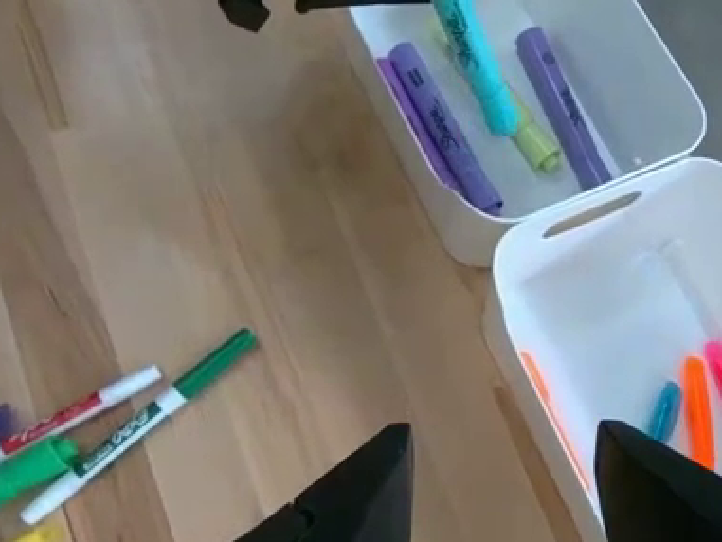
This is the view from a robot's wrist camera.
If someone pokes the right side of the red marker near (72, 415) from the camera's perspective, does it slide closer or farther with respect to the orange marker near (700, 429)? farther
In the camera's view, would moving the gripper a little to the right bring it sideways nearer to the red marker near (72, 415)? no
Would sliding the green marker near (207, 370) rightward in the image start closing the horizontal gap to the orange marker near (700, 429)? yes
